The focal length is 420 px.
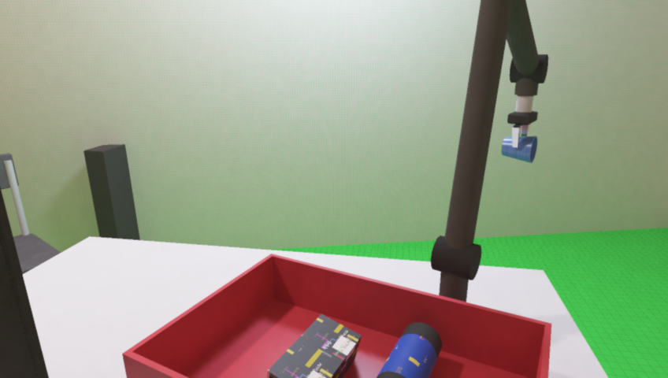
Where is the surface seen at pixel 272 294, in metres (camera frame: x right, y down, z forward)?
(-0.149, 0.255, 1.020)

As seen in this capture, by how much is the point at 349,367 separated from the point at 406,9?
226.8 cm

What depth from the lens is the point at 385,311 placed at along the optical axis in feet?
2.913

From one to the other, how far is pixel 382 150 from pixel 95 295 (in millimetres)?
2017

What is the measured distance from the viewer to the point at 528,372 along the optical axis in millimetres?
776

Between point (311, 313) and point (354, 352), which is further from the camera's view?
point (311, 313)

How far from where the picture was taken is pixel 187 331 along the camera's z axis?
2.569ft

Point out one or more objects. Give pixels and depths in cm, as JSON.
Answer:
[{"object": "cup", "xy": [521, 148], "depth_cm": 119.5}]

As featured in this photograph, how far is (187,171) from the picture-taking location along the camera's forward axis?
267.5 centimetres

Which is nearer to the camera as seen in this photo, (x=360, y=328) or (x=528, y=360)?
(x=528, y=360)

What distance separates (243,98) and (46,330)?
6.124 ft

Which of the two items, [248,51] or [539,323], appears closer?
[539,323]

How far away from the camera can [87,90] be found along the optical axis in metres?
2.469

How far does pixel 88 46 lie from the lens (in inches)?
94.51

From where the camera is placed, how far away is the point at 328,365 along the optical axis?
0.721 metres

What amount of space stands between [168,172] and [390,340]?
2.167m

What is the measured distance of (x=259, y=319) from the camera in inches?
37.60

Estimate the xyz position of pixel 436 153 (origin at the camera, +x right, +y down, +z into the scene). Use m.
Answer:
(0.686, -0.234, 2.831)
